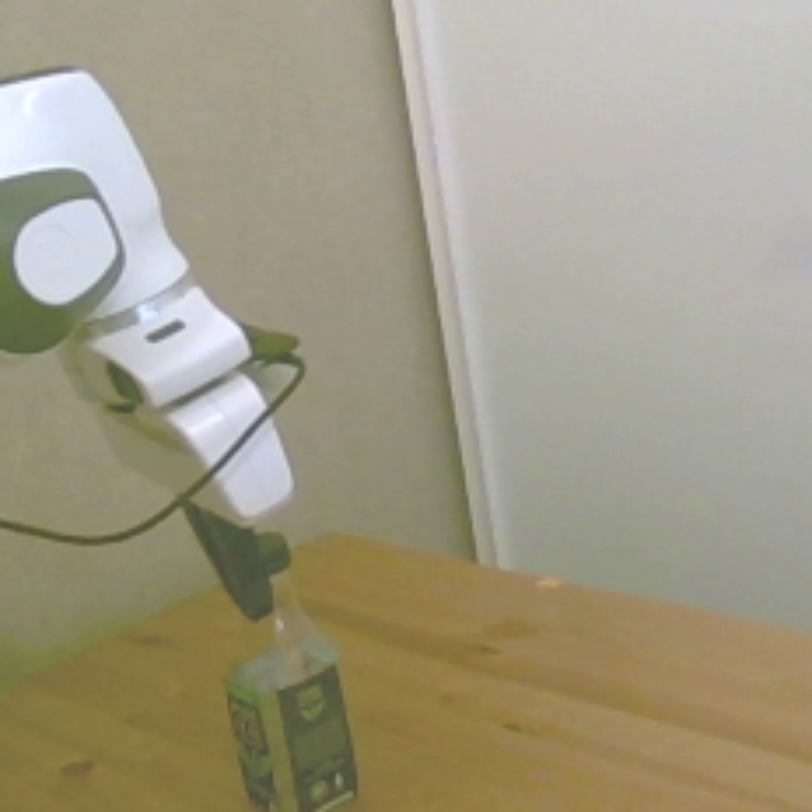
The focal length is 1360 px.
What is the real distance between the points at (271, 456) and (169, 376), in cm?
7.0
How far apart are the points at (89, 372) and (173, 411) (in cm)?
6.4
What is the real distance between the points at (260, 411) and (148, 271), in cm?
10.0
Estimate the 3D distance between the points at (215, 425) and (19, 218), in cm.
14.7
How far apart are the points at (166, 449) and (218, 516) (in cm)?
5.3
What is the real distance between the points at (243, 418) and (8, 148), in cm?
18.0
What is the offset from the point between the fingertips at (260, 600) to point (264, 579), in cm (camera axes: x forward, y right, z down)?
-1.3, 0.5, -1.5
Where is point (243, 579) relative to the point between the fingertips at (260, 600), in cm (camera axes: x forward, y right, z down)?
-2.3, -0.6, -1.7
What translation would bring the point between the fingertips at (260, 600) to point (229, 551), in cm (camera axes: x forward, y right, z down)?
-3.6, -1.2, -3.6
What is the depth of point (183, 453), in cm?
76.4
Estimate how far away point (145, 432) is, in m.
0.810
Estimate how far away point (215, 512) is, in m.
0.810
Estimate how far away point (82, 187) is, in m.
0.687
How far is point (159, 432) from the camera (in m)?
0.795
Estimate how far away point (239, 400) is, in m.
0.733
